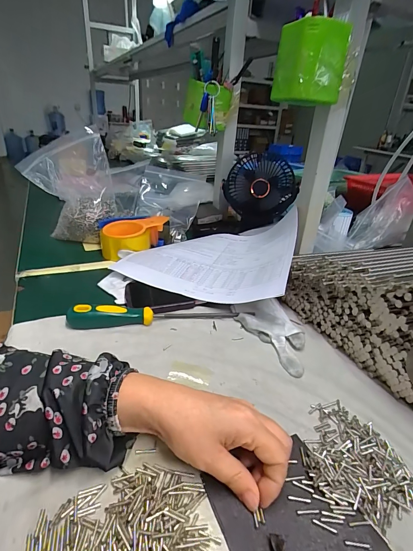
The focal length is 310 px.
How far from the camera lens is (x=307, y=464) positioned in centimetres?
27.1

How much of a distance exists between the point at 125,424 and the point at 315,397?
7.99 inches

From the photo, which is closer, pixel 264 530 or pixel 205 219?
pixel 264 530

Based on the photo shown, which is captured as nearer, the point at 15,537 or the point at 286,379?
the point at 15,537

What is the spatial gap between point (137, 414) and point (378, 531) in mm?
199

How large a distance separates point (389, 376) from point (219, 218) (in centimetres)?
50.3

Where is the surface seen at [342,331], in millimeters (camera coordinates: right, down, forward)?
(175, 72, 404)

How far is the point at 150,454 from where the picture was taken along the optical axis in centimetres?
27.2

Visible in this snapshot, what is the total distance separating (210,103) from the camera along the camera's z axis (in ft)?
2.009

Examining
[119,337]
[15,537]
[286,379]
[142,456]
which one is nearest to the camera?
[15,537]

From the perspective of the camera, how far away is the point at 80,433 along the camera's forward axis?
23.3 centimetres

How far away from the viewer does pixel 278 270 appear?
439 mm

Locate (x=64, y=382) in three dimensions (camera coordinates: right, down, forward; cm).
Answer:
(-11.3, 8.5, 25.0)

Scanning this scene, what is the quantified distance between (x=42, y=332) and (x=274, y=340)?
298 mm

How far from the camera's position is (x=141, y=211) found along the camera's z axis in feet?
2.433

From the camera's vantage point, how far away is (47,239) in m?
1.021

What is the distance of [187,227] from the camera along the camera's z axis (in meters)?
0.700

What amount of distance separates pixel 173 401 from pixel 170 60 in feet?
5.268

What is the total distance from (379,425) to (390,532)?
95 mm

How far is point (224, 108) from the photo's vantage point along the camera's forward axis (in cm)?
64.8

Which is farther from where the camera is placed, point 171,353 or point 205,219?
point 205,219

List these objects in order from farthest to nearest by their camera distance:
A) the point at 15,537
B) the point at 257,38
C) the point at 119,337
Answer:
the point at 257,38
the point at 119,337
the point at 15,537

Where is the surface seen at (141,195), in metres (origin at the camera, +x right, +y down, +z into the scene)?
(-0.156, -0.191, 0.755)
